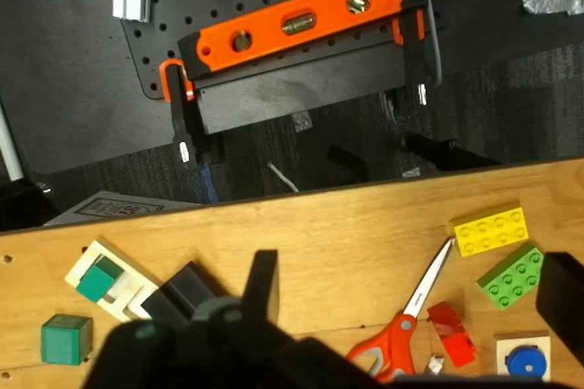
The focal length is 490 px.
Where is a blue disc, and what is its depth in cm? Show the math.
Pixel: (526, 358)
Endpoints: (507, 359), (546, 363)
Size in pixels = sqrt((546 - 507)**2 + (363 - 359)**2) = 39 px
True size ~ 3.9 cm
Depth = focal length * true size / size in pixels = 490 * 3.9 / 39 = 49.0 cm
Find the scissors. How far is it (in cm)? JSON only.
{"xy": [387, 345], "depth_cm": 49.5}
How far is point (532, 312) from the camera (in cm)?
49.4
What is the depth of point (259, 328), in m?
0.111
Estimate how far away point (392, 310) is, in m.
0.496
